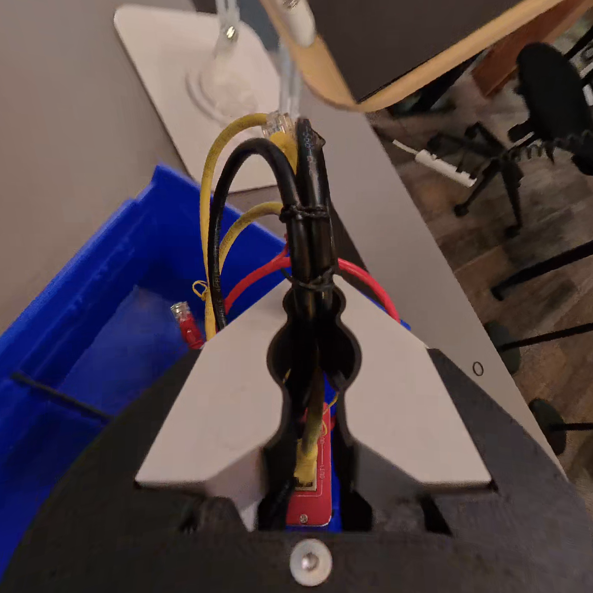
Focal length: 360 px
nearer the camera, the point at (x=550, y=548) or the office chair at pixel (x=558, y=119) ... point at (x=550, y=548)
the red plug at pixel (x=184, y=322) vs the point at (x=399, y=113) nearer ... red plug at pixel (x=184, y=322)
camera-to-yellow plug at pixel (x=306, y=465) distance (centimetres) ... 13.5
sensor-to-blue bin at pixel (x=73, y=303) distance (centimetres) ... 21.3
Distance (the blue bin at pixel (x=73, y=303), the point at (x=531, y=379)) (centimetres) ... 186.7
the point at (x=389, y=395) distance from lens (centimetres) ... 7.9
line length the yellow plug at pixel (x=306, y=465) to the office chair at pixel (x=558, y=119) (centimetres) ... 180.1
